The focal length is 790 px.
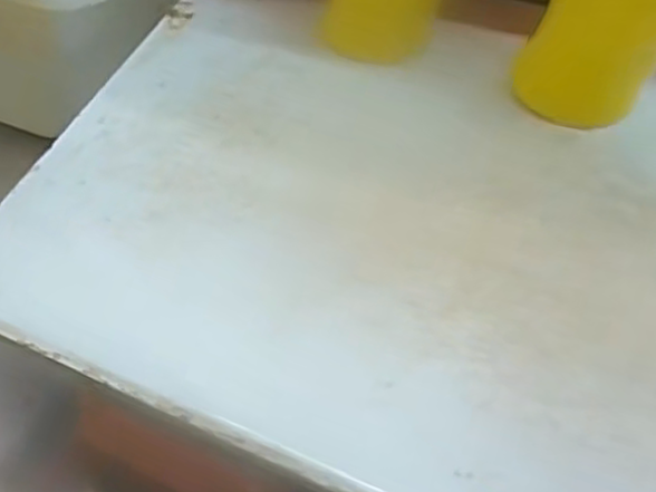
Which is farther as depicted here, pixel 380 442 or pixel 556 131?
pixel 556 131

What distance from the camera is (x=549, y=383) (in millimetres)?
393

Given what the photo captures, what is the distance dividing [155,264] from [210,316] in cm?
4.1

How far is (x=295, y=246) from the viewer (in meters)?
0.42

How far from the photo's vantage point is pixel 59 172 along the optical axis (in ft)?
1.43

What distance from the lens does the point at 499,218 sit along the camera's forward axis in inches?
17.89

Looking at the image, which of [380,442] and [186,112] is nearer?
[380,442]

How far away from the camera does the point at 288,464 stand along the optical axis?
1.134ft

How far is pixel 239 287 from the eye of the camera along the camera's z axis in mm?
402

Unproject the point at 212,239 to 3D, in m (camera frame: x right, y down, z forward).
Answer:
(-0.062, -0.004, 0.422)

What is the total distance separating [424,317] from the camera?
40.4 cm

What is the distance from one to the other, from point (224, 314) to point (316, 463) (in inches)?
3.28

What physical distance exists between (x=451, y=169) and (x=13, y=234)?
245 mm

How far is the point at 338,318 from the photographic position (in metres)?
0.40

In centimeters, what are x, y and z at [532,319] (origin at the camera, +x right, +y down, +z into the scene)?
(8.8, 3.2, 41.3)

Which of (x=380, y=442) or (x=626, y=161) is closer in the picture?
(x=380, y=442)

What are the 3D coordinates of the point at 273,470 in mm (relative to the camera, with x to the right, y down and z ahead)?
(-25, 92, 345)

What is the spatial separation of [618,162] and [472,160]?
79mm

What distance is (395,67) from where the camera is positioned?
1.762 feet

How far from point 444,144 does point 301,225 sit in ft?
0.35

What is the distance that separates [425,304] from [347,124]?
137 millimetres
